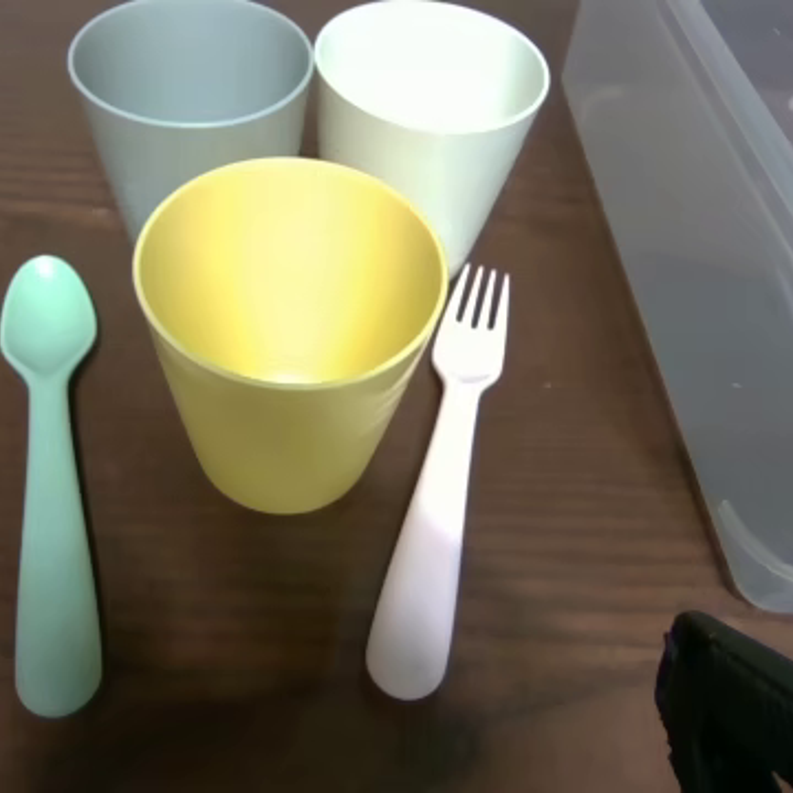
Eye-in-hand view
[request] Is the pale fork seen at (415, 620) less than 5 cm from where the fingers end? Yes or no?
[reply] no
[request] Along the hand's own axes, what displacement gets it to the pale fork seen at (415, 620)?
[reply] The gripper should go 3.1 cm right, 7.3 cm down and 8.3 cm forward.
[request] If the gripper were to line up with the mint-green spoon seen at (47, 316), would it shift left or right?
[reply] Left for the mint-green spoon seen at (47, 316).
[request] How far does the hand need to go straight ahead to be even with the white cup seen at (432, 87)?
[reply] About 21.3 cm.
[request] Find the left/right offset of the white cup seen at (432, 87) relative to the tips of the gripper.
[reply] It comes to 4.6 cm right.
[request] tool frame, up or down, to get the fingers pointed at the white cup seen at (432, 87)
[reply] Go up.
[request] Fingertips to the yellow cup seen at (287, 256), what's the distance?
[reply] 13.5 cm in a straight line.
